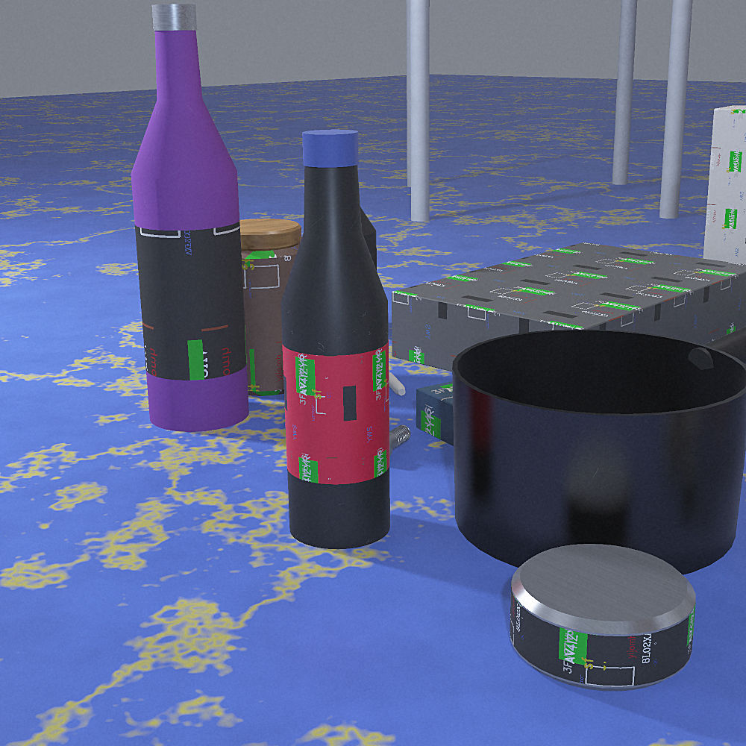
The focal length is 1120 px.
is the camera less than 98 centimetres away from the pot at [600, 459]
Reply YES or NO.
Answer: YES.
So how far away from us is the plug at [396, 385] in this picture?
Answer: Around 90.4 centimetres.
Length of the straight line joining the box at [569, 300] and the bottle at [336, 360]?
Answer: Around 39.5 centimetres.
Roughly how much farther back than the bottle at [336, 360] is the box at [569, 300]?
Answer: Around 34.4 centimetres.
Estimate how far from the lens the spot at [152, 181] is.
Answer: Around 78.0 centimetres.
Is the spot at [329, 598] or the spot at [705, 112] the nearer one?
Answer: The spot at [329, 598].
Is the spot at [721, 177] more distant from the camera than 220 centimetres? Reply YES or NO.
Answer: NO.
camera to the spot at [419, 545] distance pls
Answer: Around 64.3 centimetres.
